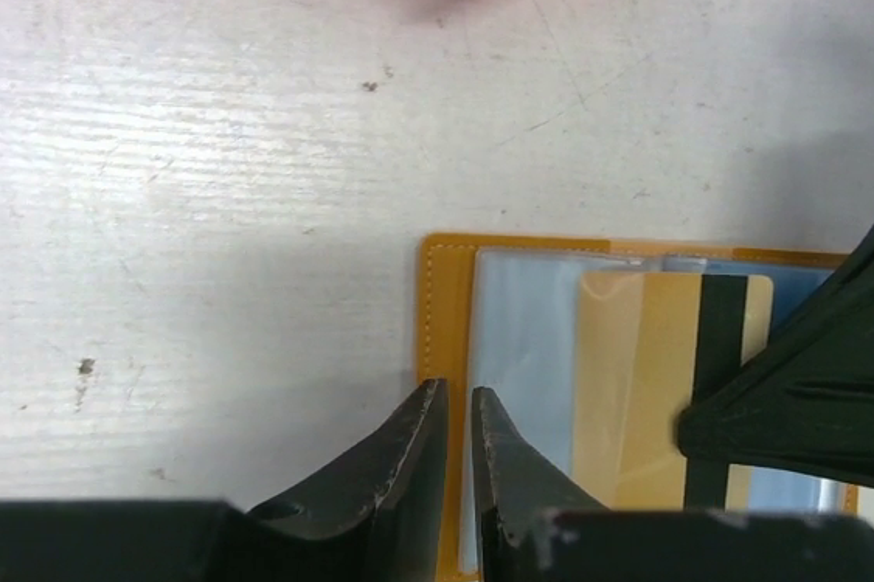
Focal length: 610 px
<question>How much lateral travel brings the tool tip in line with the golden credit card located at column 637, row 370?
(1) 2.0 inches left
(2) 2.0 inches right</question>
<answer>(2)</answer>
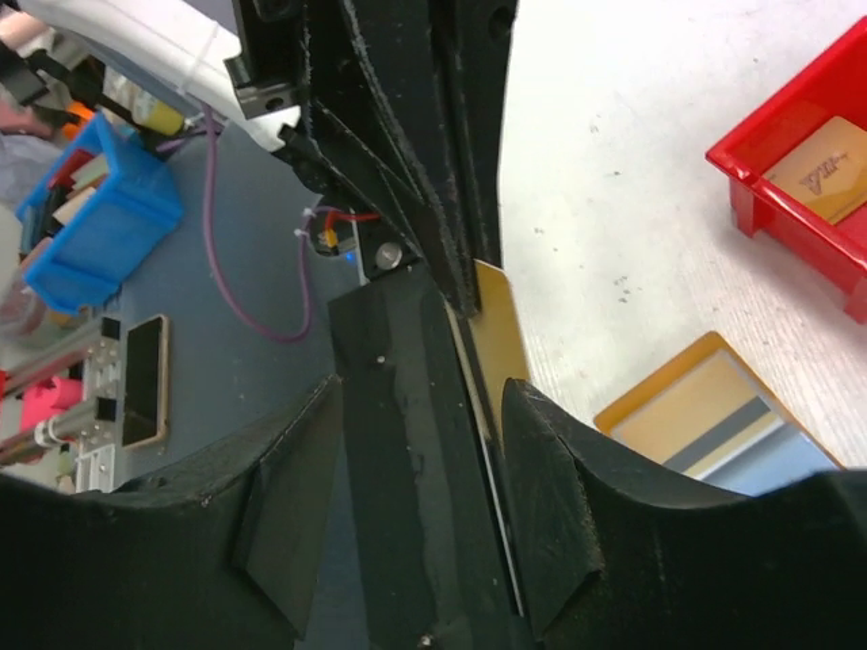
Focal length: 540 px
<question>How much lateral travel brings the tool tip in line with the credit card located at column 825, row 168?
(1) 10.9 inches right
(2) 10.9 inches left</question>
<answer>(1)</answer>
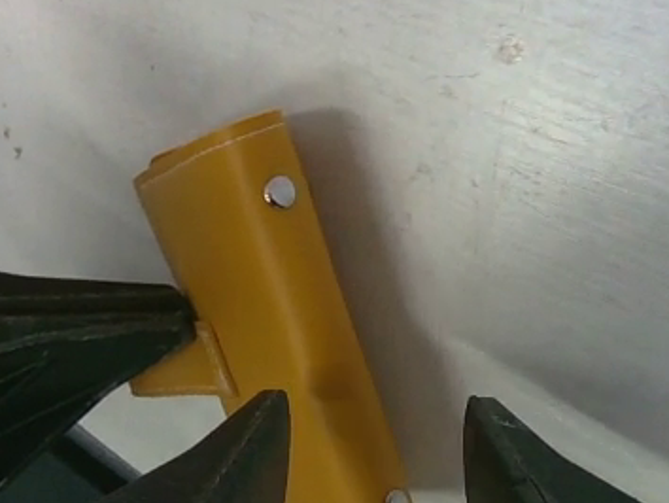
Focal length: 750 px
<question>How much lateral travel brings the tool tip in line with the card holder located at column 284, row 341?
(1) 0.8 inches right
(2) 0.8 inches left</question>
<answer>(2)</answer>
